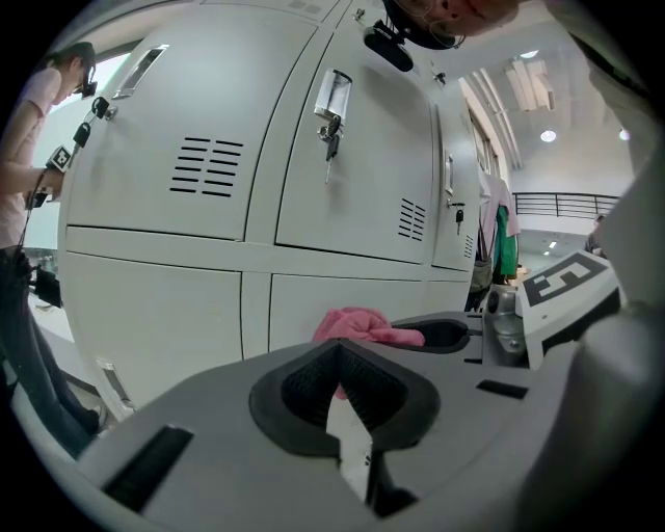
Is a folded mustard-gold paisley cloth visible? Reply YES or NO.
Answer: NO
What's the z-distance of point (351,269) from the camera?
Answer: 0.206 m
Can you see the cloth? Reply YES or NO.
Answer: YES
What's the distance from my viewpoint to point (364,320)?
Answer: 0.140 m
